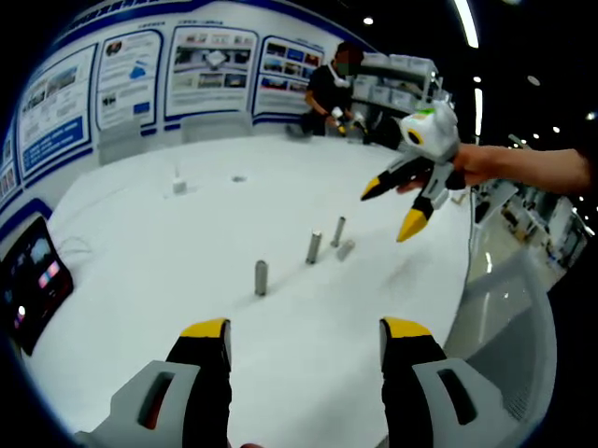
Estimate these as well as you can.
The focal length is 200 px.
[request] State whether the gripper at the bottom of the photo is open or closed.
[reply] The gripper is open.
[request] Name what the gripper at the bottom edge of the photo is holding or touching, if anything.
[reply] Nothing
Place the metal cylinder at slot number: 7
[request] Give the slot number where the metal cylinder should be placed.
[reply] The metal cylinder should be placed at slot number 7.
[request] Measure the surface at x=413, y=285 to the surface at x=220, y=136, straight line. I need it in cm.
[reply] approximately 110.3 cm
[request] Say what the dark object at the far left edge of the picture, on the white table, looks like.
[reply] A dark device with a lit screen
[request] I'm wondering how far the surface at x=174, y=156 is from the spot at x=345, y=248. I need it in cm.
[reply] approximately 75.8 cm
